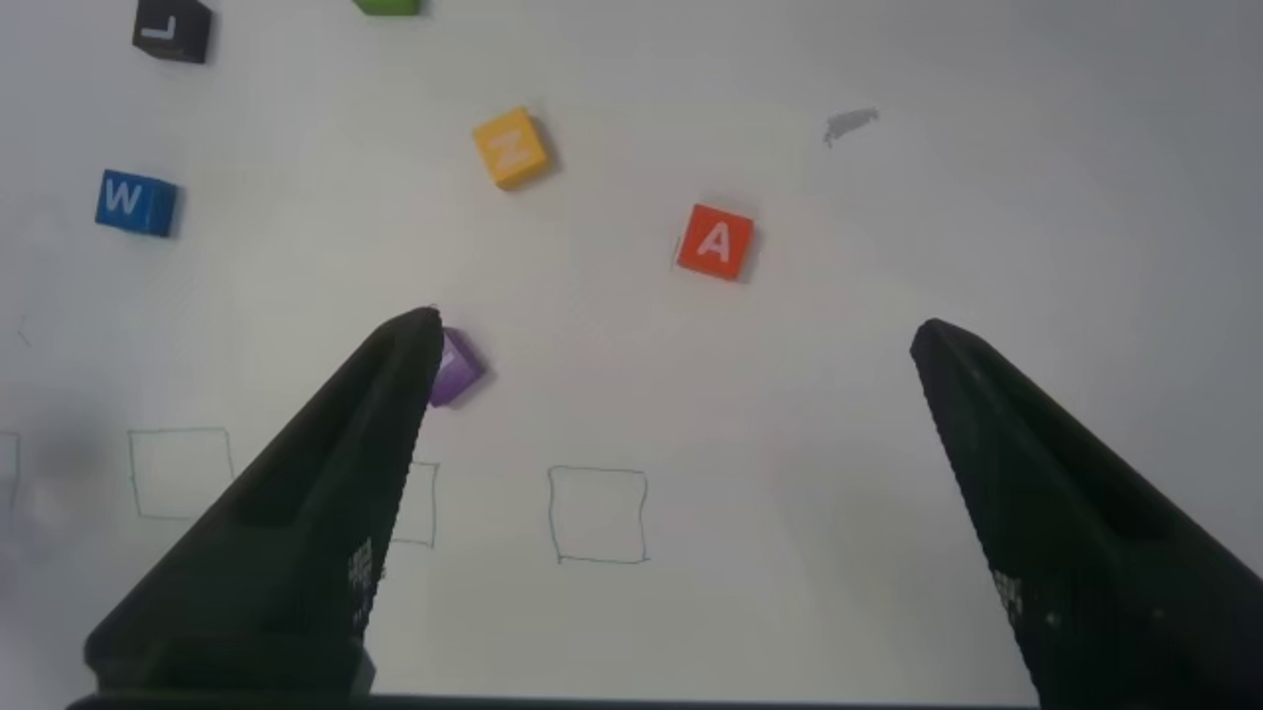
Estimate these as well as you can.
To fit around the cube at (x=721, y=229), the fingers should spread 3.1 centimeters.
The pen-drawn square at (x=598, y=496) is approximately 4.8 centimeters in width.
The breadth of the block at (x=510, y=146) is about 2.8 centimeters.
